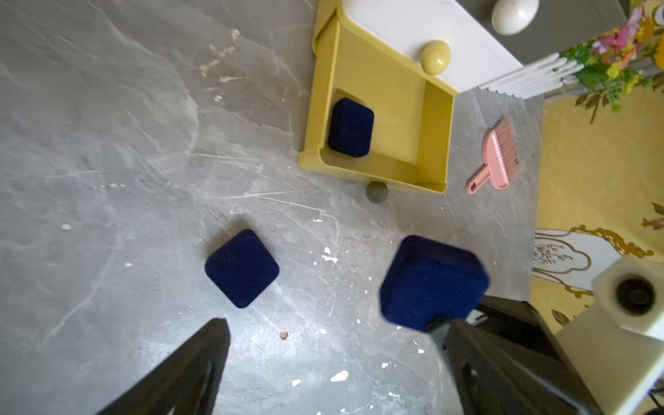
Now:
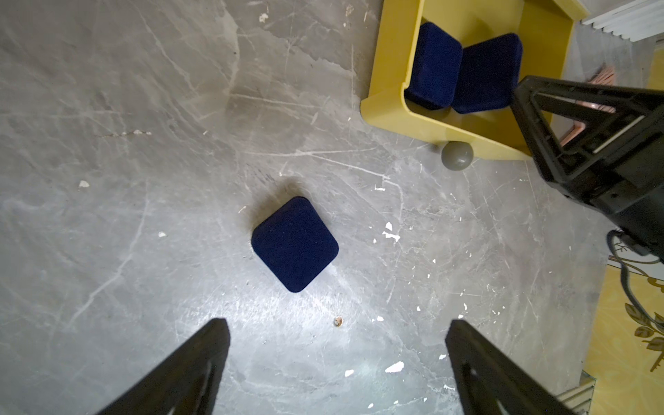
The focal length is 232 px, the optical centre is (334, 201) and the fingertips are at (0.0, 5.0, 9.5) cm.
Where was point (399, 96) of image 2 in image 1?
[316, 152]
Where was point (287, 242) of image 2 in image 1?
[234, 266]
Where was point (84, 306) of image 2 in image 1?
[57, 327]
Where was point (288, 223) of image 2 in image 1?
[236, 250]
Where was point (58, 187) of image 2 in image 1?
[45, 230]
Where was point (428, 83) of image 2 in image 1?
[347, 139]
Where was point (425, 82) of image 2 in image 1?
[345, 139]
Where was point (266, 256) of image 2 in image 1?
[217, 279]
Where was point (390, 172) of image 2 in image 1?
[326, 207]
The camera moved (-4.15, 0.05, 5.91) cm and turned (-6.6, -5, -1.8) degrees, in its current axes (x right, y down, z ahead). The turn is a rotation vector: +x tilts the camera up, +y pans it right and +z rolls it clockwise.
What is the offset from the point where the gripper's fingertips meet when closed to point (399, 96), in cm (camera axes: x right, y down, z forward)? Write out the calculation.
Same point in image 1: (316, 152)
Lens distortion: small
Without the rotation = (316, 152) rotated by (6.6, 5, 1.8) degrees = (338, 123)
Disparity in x = 338 − 399 = -61 px
Pixels from centre = 338 − 334 = 4 px
Depth = (focal length × move right − pixels from centre × move ahead) / disparity = (232 × (-4.15) − 4 × 5.91) / (-61) = (-962.8 − 23.64) / (-61) = -986.44 / (-61) = 16.2 cm
Right of the camera ≈ 4.5 cm
Down from the camera ≈ -6.8 cm
From the fingertips = (right, down, depth) − fingertips = (4.5, -6.8, 16.2) − (0.0, 5.0, 9.5) = (4.5, -11.8, 6.7) cm
Between the fingers? no
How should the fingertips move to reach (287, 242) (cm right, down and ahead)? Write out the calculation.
Same point in image 1: (234, 266)
Lens distortion: small
Without the rotation = (234, 266) rotated by (6.6, 5, 1.8) degrees = (258, 234)
Disparity in x = 258 − 287 = -29 px
Pixels from centre = 258 − 334 = -76 px
Depth = (focal length × move right − pixels from centre × move ahead) / disparity = (232 × (-4.15) − (-76) × 5.91) / (-29) = (-962.8 − (-449.16)) / (-29) = -513.64 / (-29) = 17.7 cm
Right of the camera ≈ -3.5 cm
Down from the camera ≈ 2.9 cm
From the fingertips = (right, down, depth) − fingertips = (-3.5, 2.9, 17.7) − (0.0, 5.0, 9.5) = (-3.5, -2.1, 8.2) cm
Between the fingers? no
